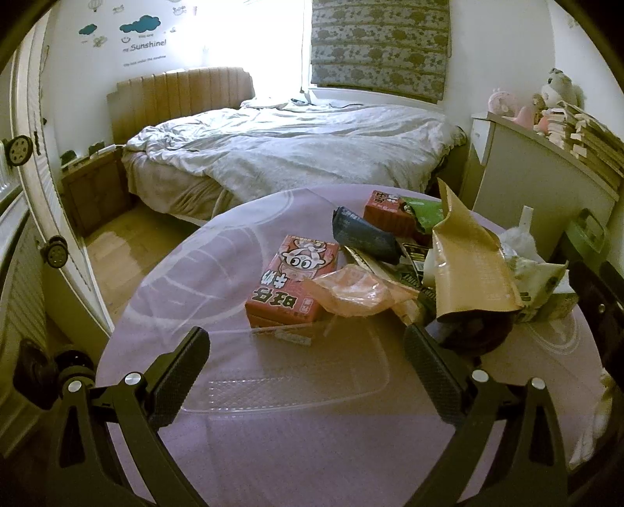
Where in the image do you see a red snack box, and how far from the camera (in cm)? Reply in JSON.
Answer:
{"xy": [291, 281], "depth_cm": 17.3}

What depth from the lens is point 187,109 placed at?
1.752 meters

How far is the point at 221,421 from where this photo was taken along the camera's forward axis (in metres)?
0.117

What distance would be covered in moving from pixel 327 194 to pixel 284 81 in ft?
8.159

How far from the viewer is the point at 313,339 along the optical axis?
16.7cm

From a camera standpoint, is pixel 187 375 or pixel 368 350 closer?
pixel 187 375

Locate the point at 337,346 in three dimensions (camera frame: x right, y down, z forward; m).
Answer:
(0.022, 0.063, 0.166)

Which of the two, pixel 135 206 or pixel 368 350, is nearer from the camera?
pixel 368 350

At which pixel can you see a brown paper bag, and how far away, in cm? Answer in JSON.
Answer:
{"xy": [470, 261], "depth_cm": 14.2}

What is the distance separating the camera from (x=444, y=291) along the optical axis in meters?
0.138

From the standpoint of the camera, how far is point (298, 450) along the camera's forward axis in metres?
0.108

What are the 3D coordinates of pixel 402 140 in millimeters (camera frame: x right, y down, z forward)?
(480, -603, 1044)

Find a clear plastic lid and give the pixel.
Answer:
(296,371)

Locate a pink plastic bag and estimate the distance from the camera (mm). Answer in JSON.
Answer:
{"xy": [351, 291], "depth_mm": 137}

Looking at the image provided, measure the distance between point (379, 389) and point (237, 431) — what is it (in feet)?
0.315

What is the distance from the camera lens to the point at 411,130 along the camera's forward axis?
1216 millimetres

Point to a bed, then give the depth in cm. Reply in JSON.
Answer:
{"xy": [296, 156], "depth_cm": 65.1}

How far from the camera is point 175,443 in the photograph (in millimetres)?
99

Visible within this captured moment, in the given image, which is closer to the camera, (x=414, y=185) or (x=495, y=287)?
(x=495, y=287)

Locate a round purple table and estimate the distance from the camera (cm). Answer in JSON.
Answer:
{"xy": [218, 273], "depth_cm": 21.1}

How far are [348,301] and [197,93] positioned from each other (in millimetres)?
2555

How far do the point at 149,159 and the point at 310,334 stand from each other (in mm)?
1465

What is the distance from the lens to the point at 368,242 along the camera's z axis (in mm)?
206
